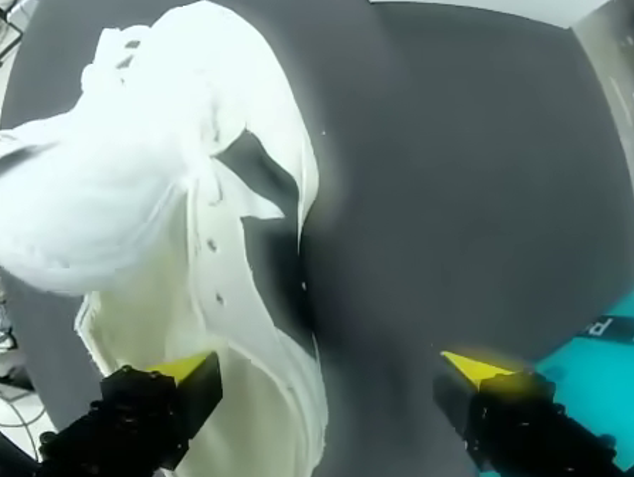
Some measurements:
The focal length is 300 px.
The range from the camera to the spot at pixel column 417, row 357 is 19 centimeters.
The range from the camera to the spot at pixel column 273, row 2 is 18 centimeters.
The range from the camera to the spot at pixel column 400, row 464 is 18 centimeters.
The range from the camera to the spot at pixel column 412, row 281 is 19 centimeters.
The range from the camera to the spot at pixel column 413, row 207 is 19 centimeters.
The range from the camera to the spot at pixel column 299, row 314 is 18 centimeters.
